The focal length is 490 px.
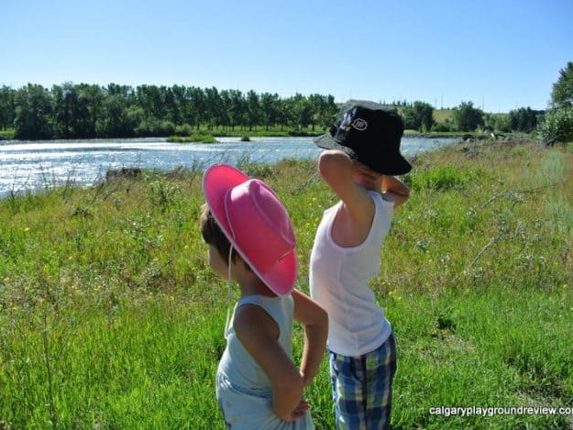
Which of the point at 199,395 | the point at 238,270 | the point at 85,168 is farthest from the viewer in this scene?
the point at 85,168

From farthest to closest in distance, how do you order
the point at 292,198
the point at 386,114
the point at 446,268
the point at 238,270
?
the point at 292,198 > the point at 446,268 > the point at 386,114 > the point at 238,270

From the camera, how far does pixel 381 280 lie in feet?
16.6

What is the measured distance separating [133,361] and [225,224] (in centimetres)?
221

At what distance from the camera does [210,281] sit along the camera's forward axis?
5.40m

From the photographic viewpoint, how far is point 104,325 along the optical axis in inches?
156

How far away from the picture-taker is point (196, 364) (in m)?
3.19

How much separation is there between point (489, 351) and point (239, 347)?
2556mm

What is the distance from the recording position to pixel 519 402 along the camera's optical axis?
2883 millimetres

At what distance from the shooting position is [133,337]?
12.0ft

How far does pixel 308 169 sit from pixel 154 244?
8.92 m

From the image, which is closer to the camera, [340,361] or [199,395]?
[340,361]

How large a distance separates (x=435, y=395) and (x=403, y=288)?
6.84ft

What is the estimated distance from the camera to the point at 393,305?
4.37 m

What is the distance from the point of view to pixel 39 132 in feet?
252

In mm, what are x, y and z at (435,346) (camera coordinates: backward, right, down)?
(-3598, 1085, 952)

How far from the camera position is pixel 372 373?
1995 millimetres

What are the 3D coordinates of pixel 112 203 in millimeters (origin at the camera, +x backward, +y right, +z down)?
(-9903, -3532, -223)

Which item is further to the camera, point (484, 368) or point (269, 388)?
point (484, 368)

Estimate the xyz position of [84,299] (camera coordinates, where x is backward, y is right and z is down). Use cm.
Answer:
(-480, -199, 83)

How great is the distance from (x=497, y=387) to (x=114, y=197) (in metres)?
9.21

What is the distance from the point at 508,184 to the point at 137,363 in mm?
9299

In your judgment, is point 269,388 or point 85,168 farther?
point 85,168
